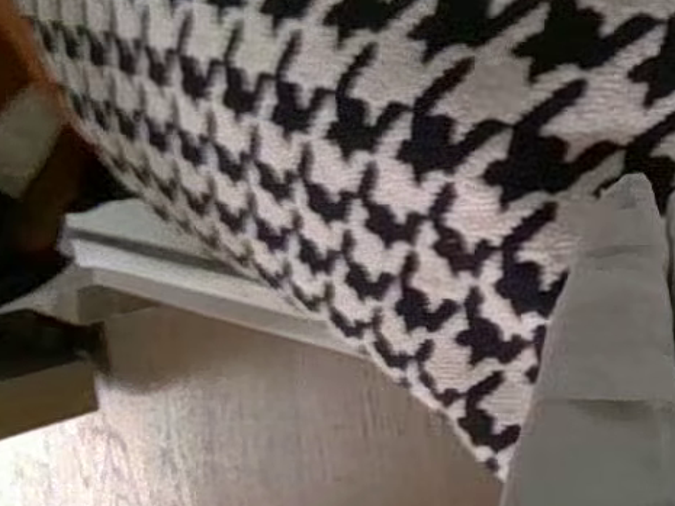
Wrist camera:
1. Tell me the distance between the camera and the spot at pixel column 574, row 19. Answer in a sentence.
The camera is 15.8 centimeters from the spot at pixel column 574, row 19.
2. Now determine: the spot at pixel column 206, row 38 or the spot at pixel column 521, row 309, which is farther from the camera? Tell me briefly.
the spot at pixel column 206, row 38
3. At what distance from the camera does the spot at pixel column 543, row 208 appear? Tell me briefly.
16.8 centimeters or so.
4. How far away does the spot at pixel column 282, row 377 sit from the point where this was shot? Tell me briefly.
Roughly 60.6 centimeters.
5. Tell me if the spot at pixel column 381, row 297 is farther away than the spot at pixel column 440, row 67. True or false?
True
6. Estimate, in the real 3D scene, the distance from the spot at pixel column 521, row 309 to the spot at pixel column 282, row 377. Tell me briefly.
It's about 43.9 centimeters.
